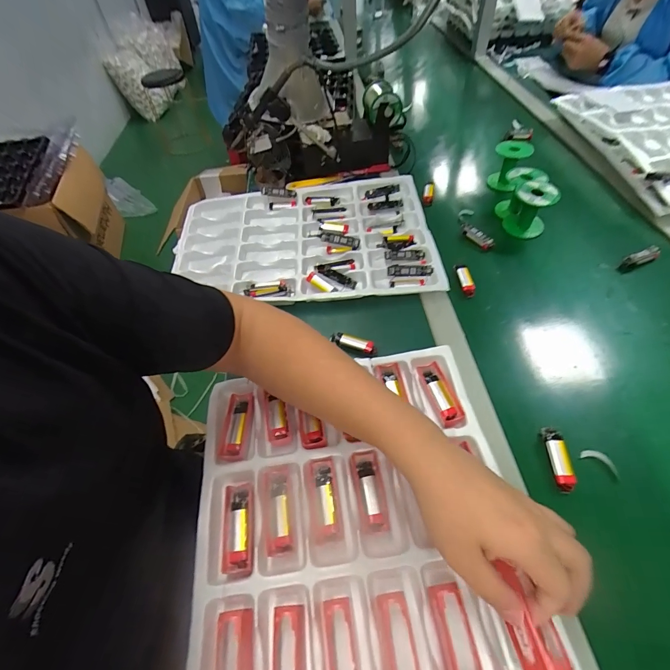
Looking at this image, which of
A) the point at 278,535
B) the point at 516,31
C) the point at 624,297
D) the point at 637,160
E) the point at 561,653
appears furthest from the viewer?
the point at 516,31

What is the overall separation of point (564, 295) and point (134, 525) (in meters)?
0.674

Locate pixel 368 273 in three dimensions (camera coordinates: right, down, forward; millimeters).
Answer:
(55, -101, 582)

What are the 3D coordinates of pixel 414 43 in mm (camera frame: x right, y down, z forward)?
(262, -956, 1173)

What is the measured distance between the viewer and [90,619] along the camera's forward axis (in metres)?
0.363

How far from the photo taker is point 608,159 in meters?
0.798

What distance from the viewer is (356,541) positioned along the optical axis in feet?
1.132

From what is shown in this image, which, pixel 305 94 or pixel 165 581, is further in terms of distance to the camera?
pixel 305 94

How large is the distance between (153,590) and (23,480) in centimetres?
18.0

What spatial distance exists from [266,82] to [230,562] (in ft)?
2.803

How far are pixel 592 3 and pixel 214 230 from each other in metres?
1.457

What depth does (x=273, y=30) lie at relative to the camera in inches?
26.12

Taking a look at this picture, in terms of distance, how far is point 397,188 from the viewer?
0.709 metres

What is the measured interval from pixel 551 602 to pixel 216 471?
0.319m

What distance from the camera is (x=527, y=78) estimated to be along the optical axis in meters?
1.172

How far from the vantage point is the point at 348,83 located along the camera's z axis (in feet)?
3.494

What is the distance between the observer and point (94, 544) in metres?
0.388

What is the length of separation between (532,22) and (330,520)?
5.850 ft

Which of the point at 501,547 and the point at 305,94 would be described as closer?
the point at 501,547

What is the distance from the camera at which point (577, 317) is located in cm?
54.5

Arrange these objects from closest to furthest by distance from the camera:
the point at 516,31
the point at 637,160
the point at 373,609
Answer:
1. the point at 373,609
2. the point at 637,160
3. the point at 516,31

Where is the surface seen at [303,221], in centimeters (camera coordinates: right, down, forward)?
(-6.2, -22.2, 69.8)

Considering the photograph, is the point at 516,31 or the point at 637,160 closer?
the point at 637,160
